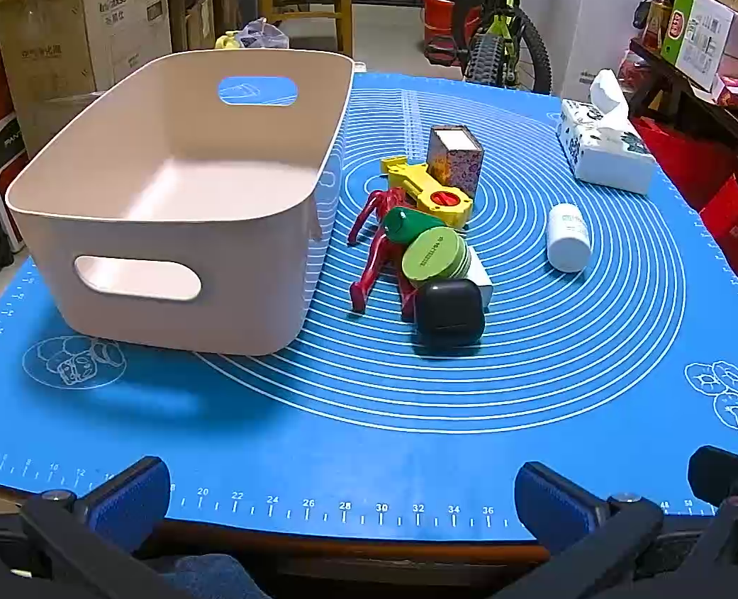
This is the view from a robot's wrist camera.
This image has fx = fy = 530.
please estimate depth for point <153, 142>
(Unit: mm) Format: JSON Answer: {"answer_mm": 481}
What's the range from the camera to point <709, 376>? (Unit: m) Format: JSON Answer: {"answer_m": 0.354}
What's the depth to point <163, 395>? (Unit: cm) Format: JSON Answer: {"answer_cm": 31.3}
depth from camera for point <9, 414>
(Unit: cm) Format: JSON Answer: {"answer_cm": 28.9}
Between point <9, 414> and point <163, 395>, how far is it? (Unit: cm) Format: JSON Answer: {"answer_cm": 11.3}
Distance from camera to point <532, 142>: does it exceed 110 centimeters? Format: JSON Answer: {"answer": false}
